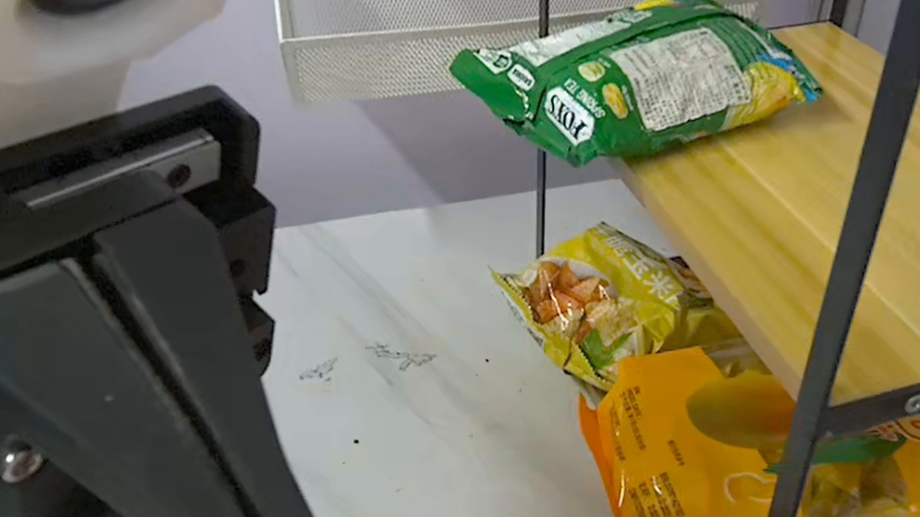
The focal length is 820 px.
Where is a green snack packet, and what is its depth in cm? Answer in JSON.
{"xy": [662, 75], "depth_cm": 39.8}
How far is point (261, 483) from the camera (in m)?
0.13
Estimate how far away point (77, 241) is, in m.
0.14
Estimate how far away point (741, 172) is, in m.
0.39
